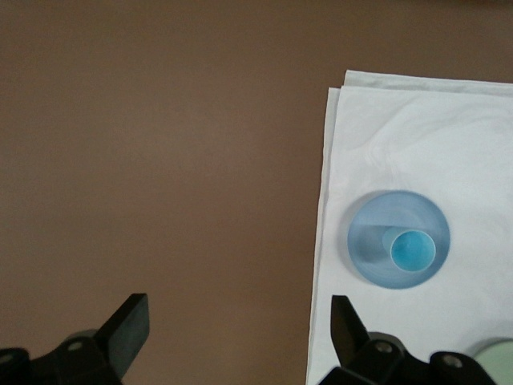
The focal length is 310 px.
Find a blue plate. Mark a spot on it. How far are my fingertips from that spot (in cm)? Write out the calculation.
Where the fingertips would meet: at (239, 313), depth ≈ 16.4 cm
Blue plate: at (401, 208), depth ≈ 61.5 cm
Ahead = object depth - fingertip depth = 61.5 - 16.4 = 45.1 cm
Right of the fingertips ≈ 29.5 cm
Down from the fingertips ≈ -3.6 cm
Straight-line distance = √(ahead² + right² + down²) = √(45.1² + 29.5² + (-3.6)²) = 54.0 cm
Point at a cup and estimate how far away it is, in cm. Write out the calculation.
Location: (410, 248)
Edge pixels: (383, 246), (435, 254)
Size in the image = √((435 - 383)² + (254 - 246)²) = 53 px
Real size ≈ 9.6 cm
Distance from the camera = focal length × real size / size in the image = 310 × 9.6 / 53 = 56.2 cm
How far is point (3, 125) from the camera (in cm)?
69.1
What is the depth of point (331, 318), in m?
0.159
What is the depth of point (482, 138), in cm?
59.4
